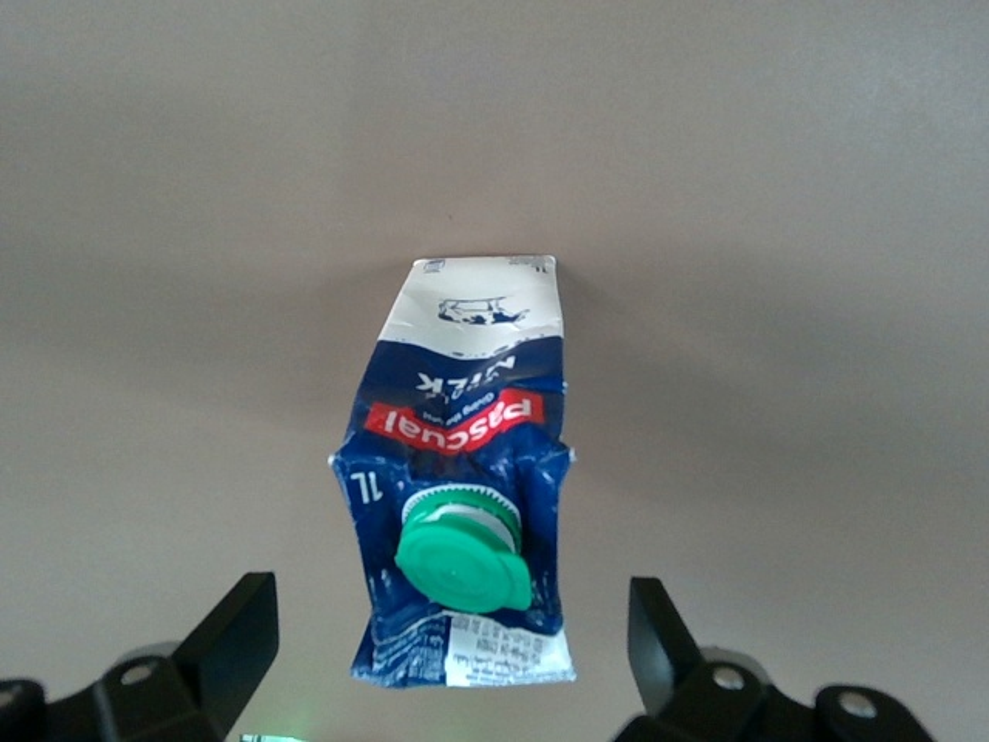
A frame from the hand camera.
the green cap near (458, 557) from gripper fingertips: 3 cm
